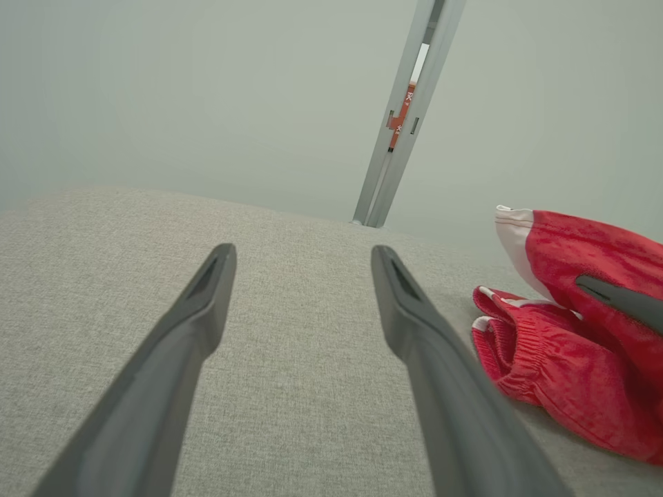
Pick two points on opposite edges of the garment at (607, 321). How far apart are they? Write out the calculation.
Physical span: about 14.9 cm
Opposite edges: (575, 431), (634, 233)
Span in pixels = sqrt((634 - 575)^2 + (431 - 233)^2) = 207 px
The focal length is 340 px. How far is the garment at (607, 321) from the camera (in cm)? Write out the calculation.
Depth = focal length * physical span / span in pixels = 340 * 14.9 / 207 = 24.5 cm
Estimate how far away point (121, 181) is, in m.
0.791
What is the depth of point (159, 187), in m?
0.798
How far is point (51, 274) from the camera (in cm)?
28.5
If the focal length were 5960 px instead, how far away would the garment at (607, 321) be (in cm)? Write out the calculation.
Depth = focal length * physical span / span in pixels = 5960 * 14.9 / 207 = 429.0 cm
